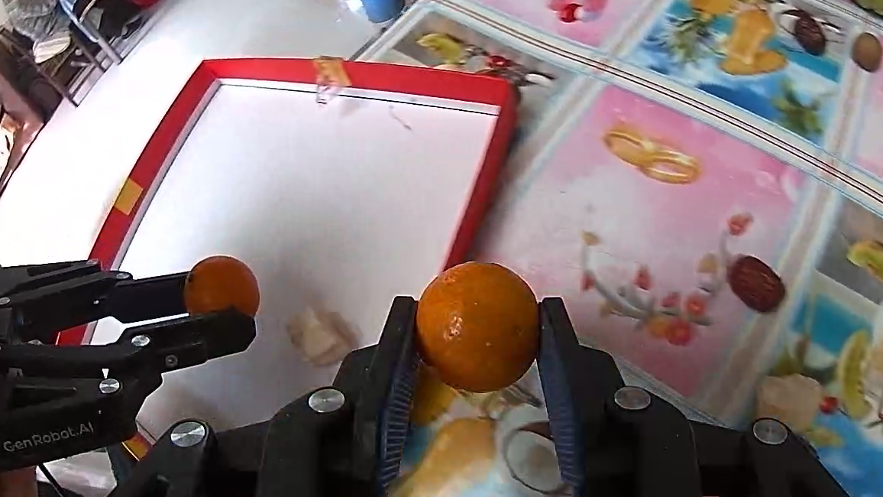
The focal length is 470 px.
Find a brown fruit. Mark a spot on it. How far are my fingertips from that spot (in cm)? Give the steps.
Where the fingertips would meet: at (478, 320), depth ≈ 12.9 cm
Brown fruit: at (477, 317), depth ≈ 10.3 cm
Ahead = object depth - fingertip depth = 10.3 - 12.9 = -2.6 cm
Right of the fingertips ≈ -0.1 cm
Down from the fingertips ≈ -0.8 cm
Straight-line distance = √(ahead² + right² + down²) = √((-2.6)² + (-0.1)² + (-0.8)²) = 2.7 cm
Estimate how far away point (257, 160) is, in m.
0.29
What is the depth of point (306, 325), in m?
0.19
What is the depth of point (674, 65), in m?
0.25
